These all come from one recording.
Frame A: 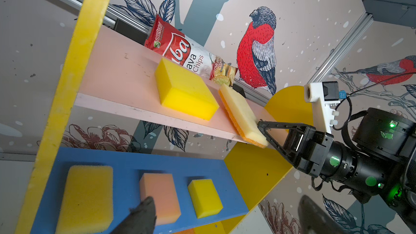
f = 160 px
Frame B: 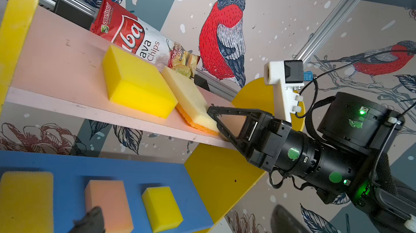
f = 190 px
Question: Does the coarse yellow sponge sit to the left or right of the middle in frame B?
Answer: left

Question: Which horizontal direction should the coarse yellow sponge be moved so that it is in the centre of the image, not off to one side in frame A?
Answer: right

